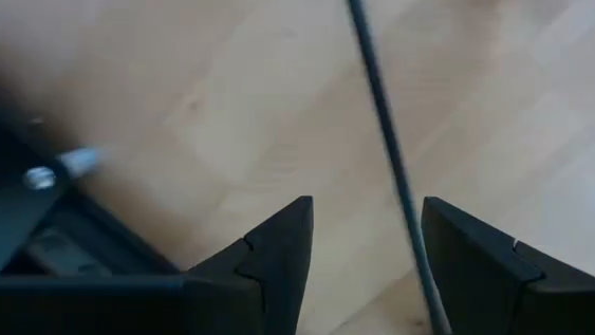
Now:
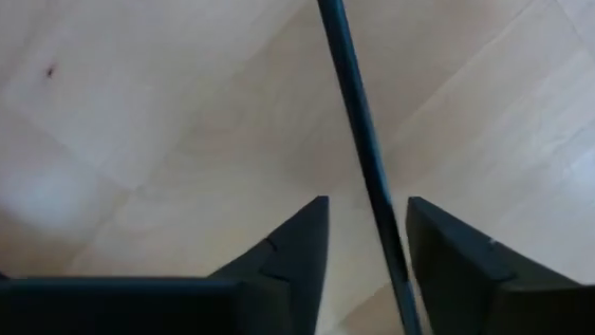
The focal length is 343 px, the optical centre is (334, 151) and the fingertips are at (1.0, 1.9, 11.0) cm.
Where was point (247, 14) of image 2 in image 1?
[317, 73]
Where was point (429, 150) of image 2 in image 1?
[444, 162]
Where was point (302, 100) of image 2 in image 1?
[353, 128]
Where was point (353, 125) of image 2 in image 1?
[388, 143]
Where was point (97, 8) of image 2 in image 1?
[226, 69]
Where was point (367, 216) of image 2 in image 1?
[397, 211]
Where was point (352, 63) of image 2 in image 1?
[385, 103]
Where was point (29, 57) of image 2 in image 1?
[182, 98]
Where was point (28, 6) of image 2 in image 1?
[187, 69]
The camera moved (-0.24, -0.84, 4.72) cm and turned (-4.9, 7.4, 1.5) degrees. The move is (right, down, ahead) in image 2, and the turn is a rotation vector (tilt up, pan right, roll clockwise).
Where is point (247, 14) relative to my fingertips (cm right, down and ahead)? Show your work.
Match in image 1: (317, 73)
Lens distortion: small
Corrected for the turn = (317, 73) rotated by (4.9, -7.4, -1.5) degrees = (269, 41)
Disparity in y = 41 - 14 = 27 px
Pixels from centre = 41 - 151 = -110 px
Depth = (focal length * move down - pixels from centre * move ahead) / disparity = (343 * (-0.84) - (-110) * 4.72) / 27 = (-288.12 - (-519.2)) / 27 = 231.08 / 27 = 8.6 cm
Right of the camera = (x - centre x) * depth / focal length = (247 - 334) * 8.6 / 343 = -2.2 cm
Down from the camera = (y - centre y) * depth / focal length = (14 - 151) * 8.6 / 343 = -3.4 cm
From the fingertips = (right, down, depth) - fingertips = (-2.2, -3.4, 8.6) - (1.0, 1.9, 11.0) = (-3.2, -5.3, -2.4) cm
Would closing now pinch that exact spot? no
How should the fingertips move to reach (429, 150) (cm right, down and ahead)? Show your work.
Match in image 1: (444, 162)
Lens distortion: small
Corrected for the turn = (444, 162) rotated by (4.9, -7.4, -1.5) degrees = (397, 130)
Disparity in x = 397 - 429 = -32 px
Pixels from centre = 397 - 334 = 63 px
Depth = (focal length * move right - pixels from centre * move ahead) / disparity = (343 * (-0.24) - 63 * 4.72) / (-32) = (-82.32 - 297.36) / (-32) = -379.68 / (-32) = 11.9 cm
Right of the camera = (x - centre x) * depth / focal length = (429 - 334) * 11.9 / 343 = 3.3 cm
Down from the camera = (y - centre y) * depth / focal length = (150 - 151) * 11.9 / 343 = 0.0 cm
From the fingertips = (right, down, depth) - fingertips = (3.3, 0.0, 11.9) - (1.0, 1.9, 11.0) = (2.3, -1.9, 0.9) cm
Would closing now pinch that exact spot? maybe
